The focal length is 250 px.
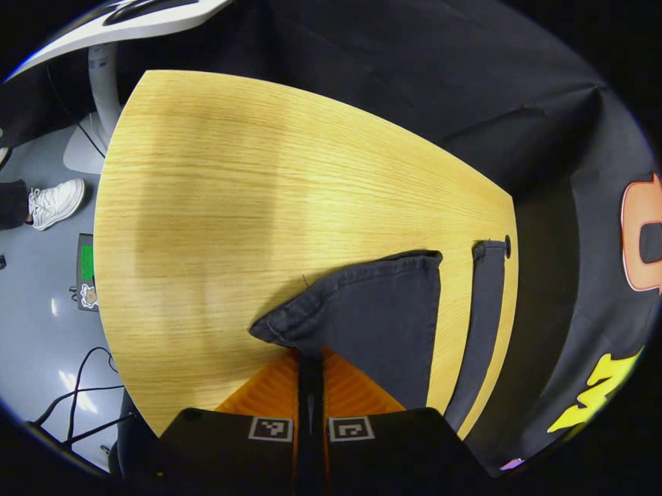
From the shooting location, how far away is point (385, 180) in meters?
0.19

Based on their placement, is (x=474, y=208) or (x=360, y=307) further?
(x=474, y=208)

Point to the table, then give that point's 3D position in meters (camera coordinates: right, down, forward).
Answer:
(224, 203), at (-0.055, -0.027, 0.118)

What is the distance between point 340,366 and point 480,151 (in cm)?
75.3

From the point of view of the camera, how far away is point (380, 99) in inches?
22.29

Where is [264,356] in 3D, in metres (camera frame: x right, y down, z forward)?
(-0.038, 0.071, 0.125)

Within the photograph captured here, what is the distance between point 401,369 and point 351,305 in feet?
0.32

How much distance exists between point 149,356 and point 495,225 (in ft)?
1.68

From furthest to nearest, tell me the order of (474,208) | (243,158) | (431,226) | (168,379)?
(474,208)
(431,226)
(243,158)
(168,379)

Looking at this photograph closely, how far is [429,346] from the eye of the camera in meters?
0.22

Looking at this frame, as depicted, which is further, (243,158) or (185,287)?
(243,158)

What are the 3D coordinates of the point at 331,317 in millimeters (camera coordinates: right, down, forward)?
(1, 51, 151)

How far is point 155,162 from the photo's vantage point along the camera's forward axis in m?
0.10

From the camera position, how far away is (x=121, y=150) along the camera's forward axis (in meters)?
0.08

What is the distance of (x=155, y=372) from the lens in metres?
0.09

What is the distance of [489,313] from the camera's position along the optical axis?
345 mm

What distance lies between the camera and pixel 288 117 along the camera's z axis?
0.470 feet

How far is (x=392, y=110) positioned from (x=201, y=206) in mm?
680
